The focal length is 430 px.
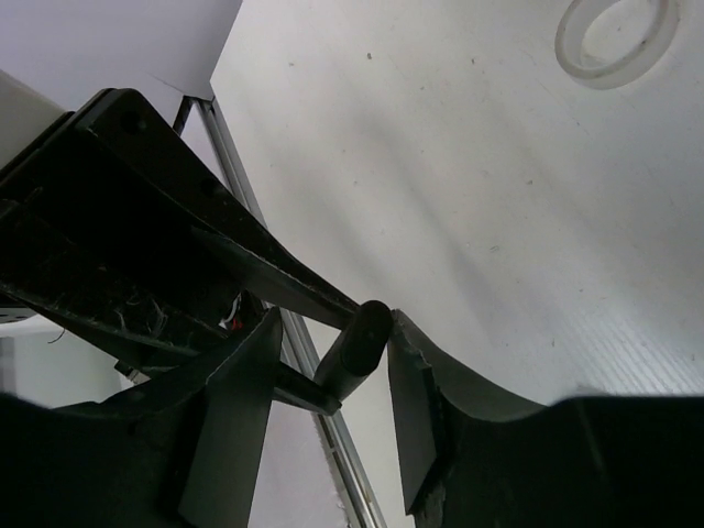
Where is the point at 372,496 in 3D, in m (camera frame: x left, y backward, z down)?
(-0.016, -0.354, 0.187)

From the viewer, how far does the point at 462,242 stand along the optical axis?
11.40 inches

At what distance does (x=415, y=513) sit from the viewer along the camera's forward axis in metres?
0.090

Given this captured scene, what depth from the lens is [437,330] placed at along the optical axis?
30.5cm

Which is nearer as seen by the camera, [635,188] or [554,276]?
[635,188]

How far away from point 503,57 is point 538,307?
15.6cm

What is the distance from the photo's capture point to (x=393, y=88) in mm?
336

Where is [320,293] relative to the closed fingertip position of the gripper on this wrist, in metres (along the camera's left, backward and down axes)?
(0.005, -0.009, -0.008)

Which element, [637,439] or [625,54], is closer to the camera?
[637,439]

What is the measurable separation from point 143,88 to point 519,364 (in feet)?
1.993

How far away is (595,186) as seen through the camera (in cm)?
22.8

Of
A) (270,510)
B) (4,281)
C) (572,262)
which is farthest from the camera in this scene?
(270,510)

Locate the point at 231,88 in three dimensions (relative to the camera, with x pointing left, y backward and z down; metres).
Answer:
(0.153, -0.543, -0.231)

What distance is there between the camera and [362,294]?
1.191 feet

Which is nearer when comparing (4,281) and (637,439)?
(637,439)

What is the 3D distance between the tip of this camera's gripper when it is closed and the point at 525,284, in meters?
0.154

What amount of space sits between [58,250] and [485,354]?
237 millimetres

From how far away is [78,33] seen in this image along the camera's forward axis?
1.676 ft

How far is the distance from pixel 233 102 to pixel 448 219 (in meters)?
0.366

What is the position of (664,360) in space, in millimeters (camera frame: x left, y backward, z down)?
(-150, -205, 43)

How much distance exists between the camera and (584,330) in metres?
0.232

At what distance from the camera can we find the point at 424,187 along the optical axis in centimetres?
31.4

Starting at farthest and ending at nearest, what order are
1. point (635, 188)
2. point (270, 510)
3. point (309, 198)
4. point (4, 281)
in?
point (270, 510) > point (309, 198) > point (635, 188) > point (4, 281)

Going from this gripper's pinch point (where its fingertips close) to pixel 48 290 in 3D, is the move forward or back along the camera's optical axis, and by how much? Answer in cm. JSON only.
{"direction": "back", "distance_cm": 2.4}

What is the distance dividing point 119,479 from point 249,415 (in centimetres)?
5.2

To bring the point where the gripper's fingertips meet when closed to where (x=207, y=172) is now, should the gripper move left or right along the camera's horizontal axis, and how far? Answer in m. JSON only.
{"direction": "left", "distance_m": 0.046}

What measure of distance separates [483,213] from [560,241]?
53mm
